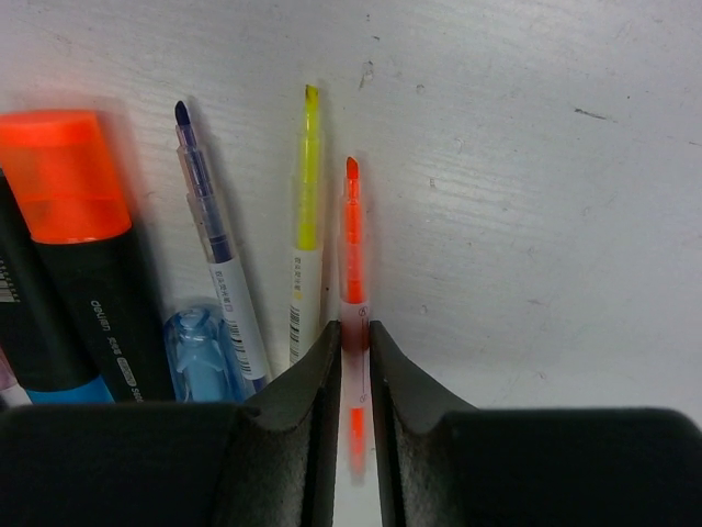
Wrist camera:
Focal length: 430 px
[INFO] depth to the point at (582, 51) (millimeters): 110
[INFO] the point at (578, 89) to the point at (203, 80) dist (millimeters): 99
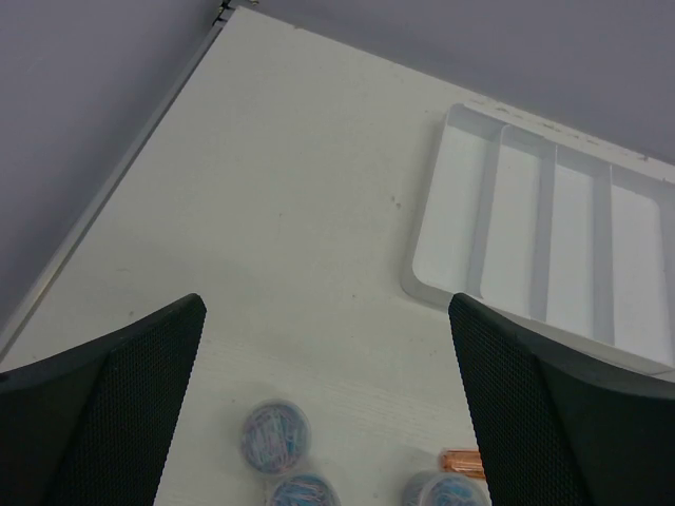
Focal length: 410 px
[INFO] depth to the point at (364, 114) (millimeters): 552
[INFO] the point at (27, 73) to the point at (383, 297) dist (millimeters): 381
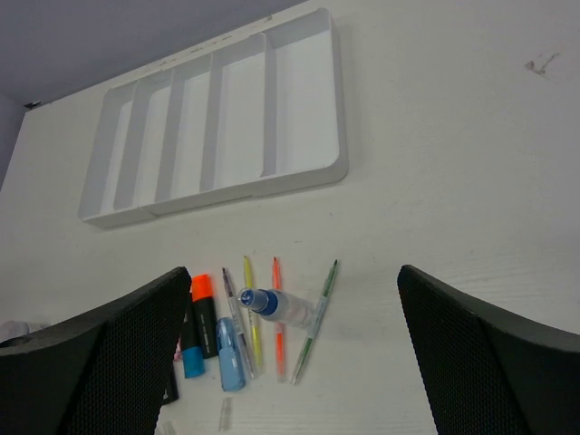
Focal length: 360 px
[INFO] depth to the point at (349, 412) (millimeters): 361
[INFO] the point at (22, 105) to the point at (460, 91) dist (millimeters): 984
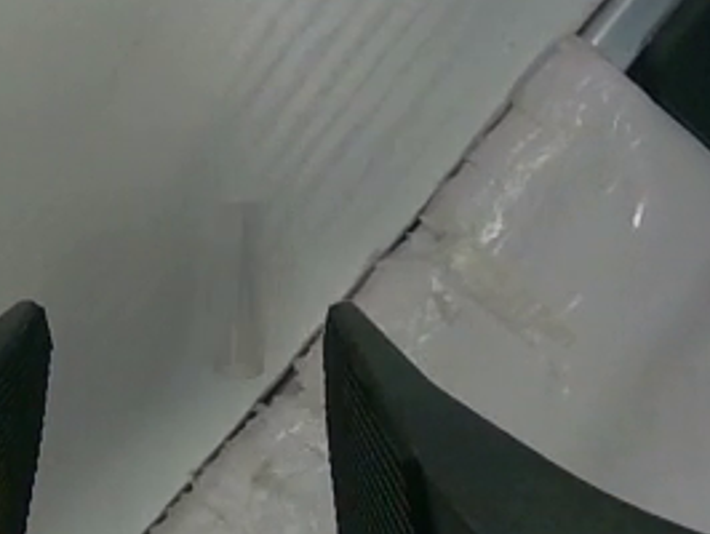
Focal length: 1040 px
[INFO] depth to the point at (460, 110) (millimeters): 205
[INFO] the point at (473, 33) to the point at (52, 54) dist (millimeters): 80
